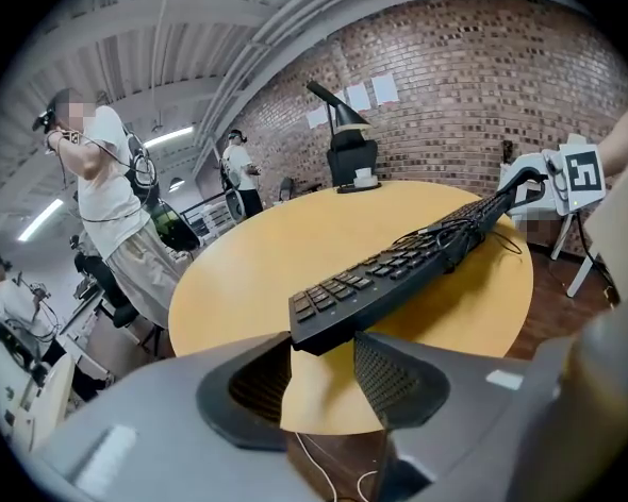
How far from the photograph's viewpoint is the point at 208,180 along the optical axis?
15.261ft

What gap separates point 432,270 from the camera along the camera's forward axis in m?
0.131

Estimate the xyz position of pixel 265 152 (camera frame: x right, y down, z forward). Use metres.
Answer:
(-0.924, -1.864, 2.737)

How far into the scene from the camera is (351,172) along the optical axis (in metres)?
1.438

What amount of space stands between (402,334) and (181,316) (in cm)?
38.4

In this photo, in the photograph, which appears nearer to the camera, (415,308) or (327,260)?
(415,308)

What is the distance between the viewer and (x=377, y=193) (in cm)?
59.8

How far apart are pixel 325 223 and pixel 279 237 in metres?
0.136

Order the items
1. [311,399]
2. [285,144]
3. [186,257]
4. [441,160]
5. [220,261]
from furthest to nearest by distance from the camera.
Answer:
1. [186,257]
2. [285,144]
3. [441,160]
4. [220,261]
5. [311,399]

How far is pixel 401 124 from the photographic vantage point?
1195mm

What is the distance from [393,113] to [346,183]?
86.1 centimetres

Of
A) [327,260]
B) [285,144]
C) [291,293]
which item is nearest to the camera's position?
[291,293]

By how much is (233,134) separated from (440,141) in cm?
246.6

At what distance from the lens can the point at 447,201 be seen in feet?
1.227

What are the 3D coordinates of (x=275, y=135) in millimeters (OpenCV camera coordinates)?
(-658, -1926, 2339)

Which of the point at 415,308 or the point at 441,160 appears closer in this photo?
the point at 415,308

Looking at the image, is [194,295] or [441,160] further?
[441,160]

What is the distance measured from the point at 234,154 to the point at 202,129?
261.8 centimetres

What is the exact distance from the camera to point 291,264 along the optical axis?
31.4 cm

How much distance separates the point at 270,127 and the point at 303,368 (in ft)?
10.364

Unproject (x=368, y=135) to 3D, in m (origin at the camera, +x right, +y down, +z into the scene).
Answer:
(0.575, -1.249, 1.469)

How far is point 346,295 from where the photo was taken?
0.133m

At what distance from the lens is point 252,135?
106.14 inches
